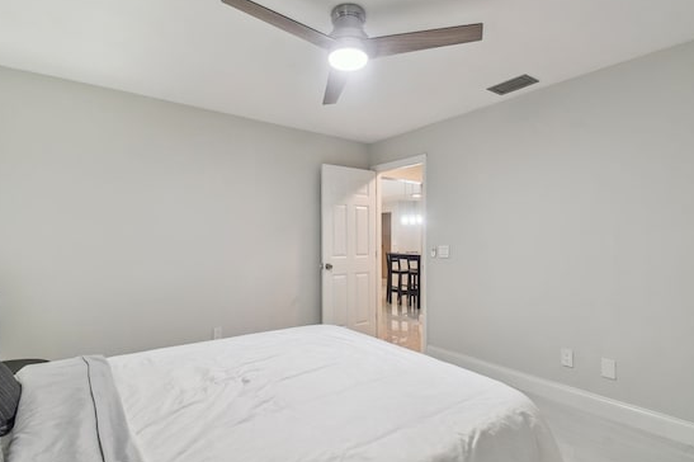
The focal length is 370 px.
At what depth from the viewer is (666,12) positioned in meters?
1.98

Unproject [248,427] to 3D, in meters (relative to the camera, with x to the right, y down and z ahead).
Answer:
(-0.34, 0.67, 1.26)

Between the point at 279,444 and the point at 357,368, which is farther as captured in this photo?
the point at 357,368

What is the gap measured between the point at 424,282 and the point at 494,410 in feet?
8.50

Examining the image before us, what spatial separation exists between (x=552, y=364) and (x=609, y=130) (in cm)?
180

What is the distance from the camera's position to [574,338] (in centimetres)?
279

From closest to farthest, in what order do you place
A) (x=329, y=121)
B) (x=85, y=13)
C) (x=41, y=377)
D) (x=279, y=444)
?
(x=279, y=444) < (x=41, y=377) < (x=85, y=13) < (x=329, y=121)

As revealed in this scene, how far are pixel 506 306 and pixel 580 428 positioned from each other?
1.02 metres

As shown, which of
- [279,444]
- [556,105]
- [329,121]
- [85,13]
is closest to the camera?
[279,444]

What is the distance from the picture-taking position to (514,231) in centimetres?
319

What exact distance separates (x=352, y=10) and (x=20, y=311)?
2.97 m

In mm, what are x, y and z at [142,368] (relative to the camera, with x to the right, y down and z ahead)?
(-1011, 681, 1835)

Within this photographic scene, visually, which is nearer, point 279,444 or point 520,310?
point 279,444

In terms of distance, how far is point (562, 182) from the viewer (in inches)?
113

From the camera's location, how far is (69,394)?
142 cm

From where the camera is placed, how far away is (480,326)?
344cm

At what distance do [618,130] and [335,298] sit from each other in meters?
2.93

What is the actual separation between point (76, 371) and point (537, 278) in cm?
309

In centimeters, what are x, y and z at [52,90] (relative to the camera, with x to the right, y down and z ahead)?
(-218, -104, 274)

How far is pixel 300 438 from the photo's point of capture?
46.4 inches

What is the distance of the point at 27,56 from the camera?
2.44m

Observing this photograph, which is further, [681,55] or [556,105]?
[556,105]

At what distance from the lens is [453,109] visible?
3.48 m
